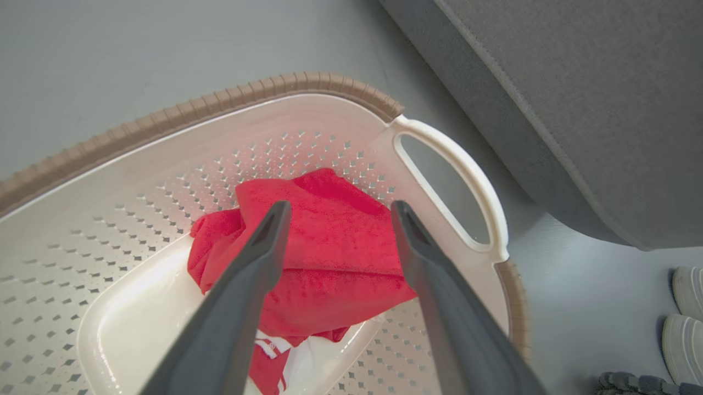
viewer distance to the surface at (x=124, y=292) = 9in.
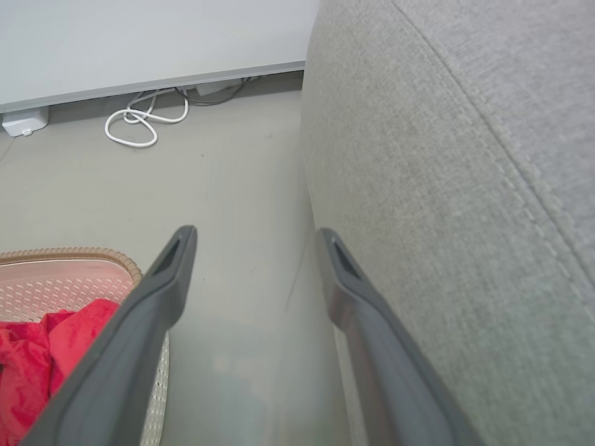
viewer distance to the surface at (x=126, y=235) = 19in.
